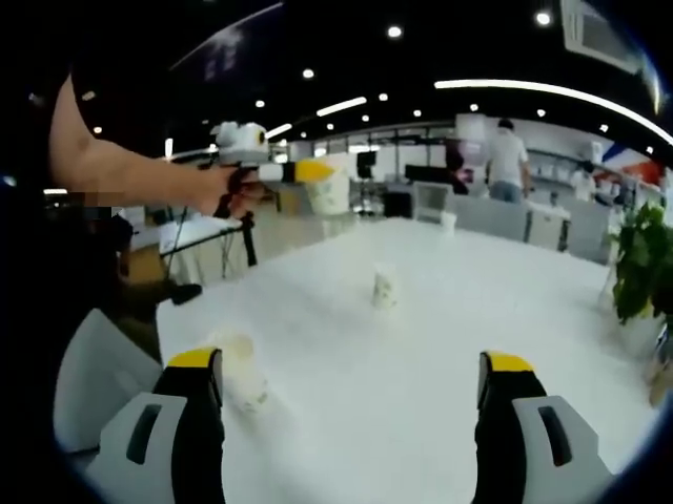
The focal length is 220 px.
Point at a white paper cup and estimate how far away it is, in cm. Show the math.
Pixel: (386, 286)
Opposite edges: (385, 265), (385, 308)
Size in the image = 308 − 265 = 43 px
Real size ≈ 8.6 cm
Distance from the camera = focal length × real size ÷ size in the image = 220 × 8.6 ÷ 43 = 44.0 cm
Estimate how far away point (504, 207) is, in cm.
85.2
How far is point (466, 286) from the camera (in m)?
0.499
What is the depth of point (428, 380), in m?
0.264
